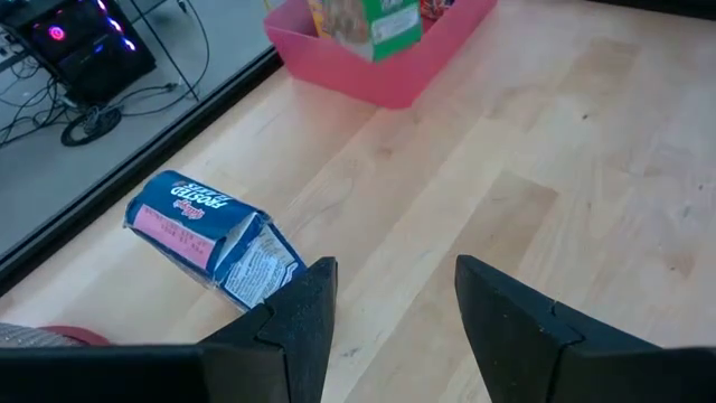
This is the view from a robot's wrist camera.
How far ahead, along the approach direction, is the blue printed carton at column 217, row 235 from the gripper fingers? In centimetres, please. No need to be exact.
6
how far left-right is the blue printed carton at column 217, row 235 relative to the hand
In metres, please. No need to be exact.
0.08 to the left
